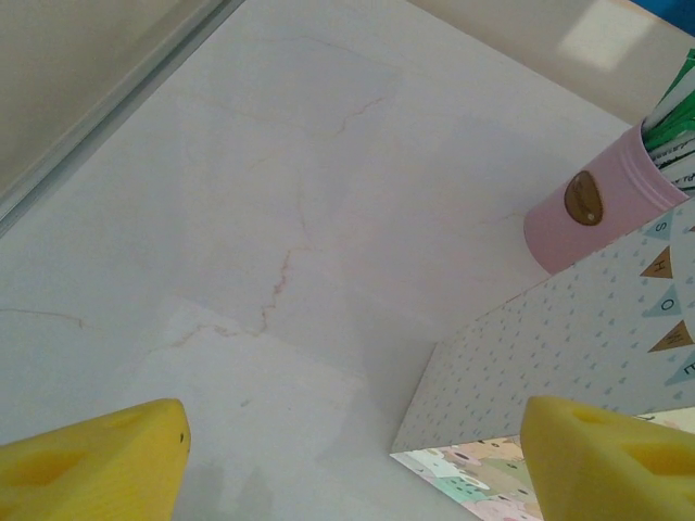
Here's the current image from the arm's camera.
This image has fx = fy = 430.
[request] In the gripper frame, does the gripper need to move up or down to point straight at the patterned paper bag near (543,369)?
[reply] Down.
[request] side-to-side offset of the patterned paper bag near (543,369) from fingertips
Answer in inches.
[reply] 3.8 in right.
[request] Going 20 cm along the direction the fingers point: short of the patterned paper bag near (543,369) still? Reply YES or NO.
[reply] NO.
